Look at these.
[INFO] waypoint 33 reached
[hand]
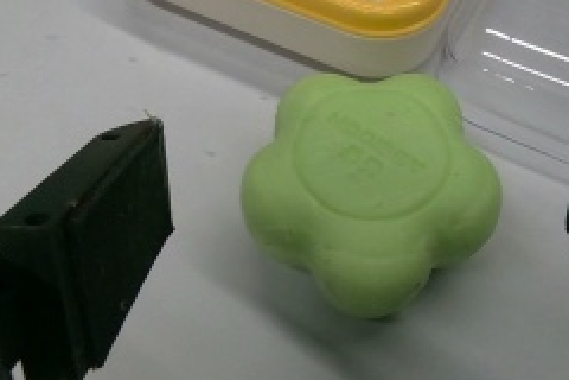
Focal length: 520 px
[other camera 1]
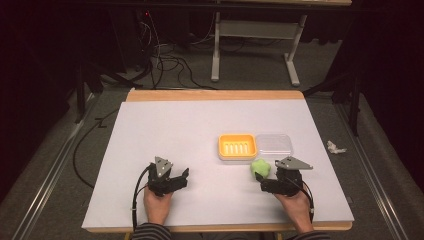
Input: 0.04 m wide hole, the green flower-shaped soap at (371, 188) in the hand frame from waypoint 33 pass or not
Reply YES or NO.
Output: NO
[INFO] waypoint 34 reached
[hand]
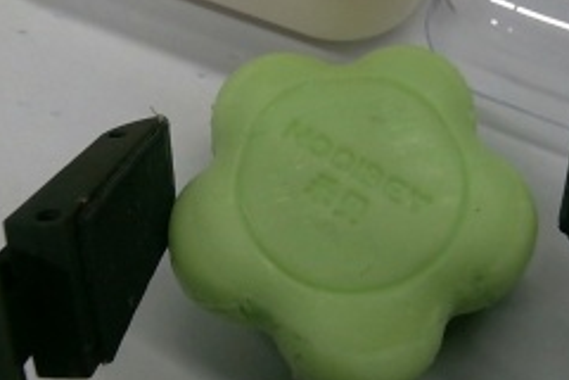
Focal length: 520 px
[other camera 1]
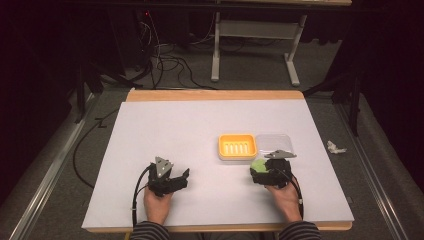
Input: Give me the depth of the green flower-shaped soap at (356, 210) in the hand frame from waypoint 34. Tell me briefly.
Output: Maybe 0.083 m.
